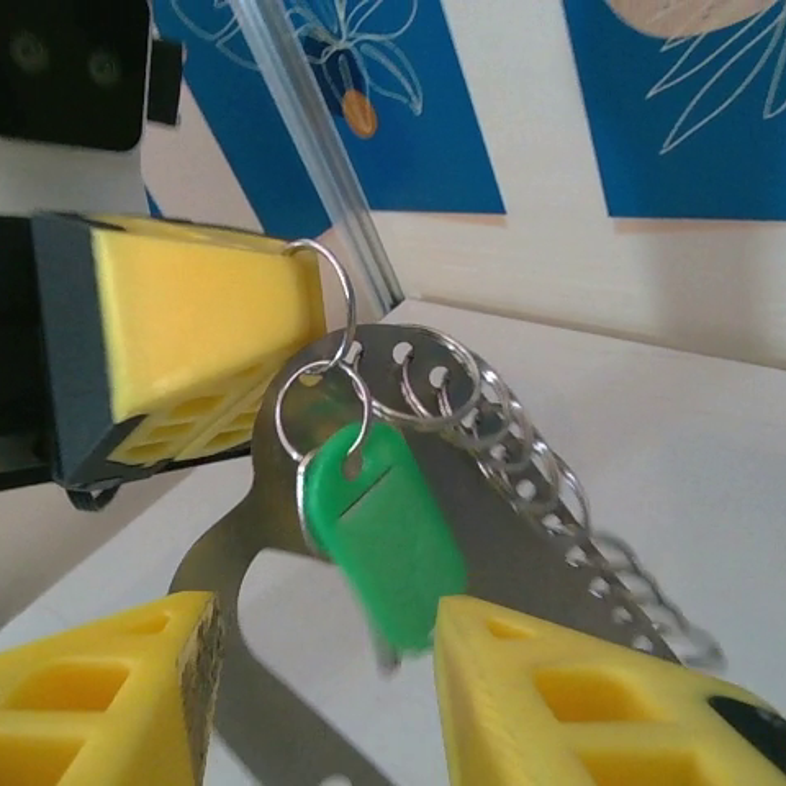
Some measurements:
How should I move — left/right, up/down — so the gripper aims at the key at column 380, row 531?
0.9 cm right and 0.3 cm up.
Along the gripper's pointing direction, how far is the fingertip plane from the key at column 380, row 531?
Approx. 1.7 cm.
